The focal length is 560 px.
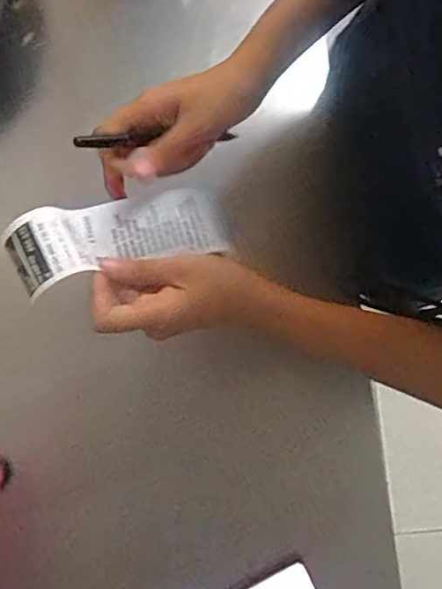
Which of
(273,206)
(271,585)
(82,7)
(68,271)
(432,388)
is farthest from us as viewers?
(82,7)

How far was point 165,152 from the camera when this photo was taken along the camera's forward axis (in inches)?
15.56

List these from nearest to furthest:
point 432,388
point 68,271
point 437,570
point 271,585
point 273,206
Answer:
point 68,271, point 432,388, point 271,585, point 273,206, point 437,570

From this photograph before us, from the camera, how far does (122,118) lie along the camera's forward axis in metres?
0.40

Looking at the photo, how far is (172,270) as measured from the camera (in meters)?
0.41

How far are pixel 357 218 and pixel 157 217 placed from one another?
0.849 ft

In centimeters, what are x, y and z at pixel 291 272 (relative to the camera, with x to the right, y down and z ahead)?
(7.6, -2.5, 60.2)

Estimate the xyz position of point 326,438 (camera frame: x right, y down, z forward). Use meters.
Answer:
(0.144, 0.195, 0.782)

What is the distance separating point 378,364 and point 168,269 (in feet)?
0.57

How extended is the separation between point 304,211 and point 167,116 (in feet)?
0.77

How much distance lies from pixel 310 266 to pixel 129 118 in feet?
0.90

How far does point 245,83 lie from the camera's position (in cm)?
40.6

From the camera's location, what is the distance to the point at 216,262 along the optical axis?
415 mm

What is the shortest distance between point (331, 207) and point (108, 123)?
27.8 centimetres

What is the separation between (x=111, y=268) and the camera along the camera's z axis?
0.40 m

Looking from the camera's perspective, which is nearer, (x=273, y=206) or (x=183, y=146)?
(x=183, y=146)

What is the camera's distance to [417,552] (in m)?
1.59

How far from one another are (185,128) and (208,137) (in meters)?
0.02

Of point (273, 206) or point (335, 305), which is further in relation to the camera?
point (273, 206)

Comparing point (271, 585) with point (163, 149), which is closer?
point (163, 149)

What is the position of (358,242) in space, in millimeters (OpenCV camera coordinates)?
(145, -56, 590)

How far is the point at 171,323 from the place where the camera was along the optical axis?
402mm

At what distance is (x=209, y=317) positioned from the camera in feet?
1.36
